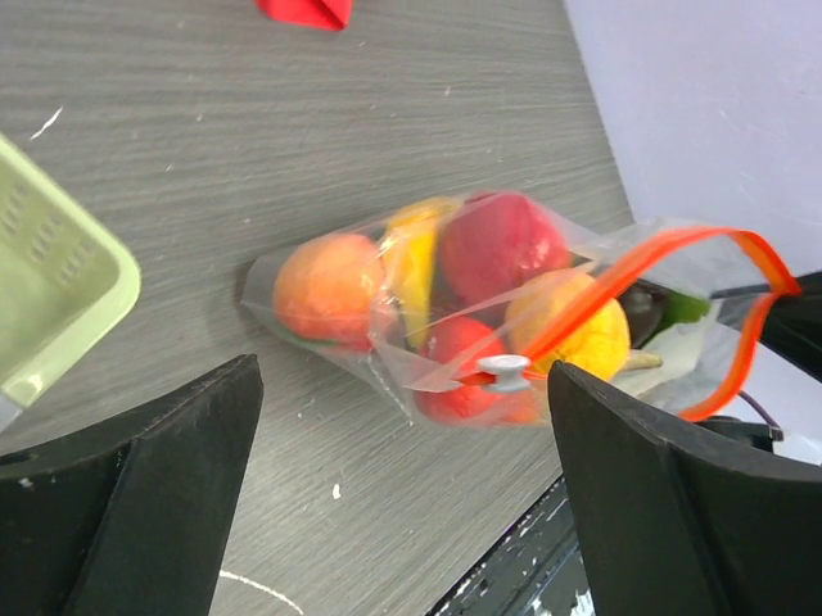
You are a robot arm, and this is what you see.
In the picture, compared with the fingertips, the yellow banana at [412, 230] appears higher.
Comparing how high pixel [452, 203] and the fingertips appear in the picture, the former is higher.
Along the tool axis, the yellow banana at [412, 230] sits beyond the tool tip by 5.2 inches.
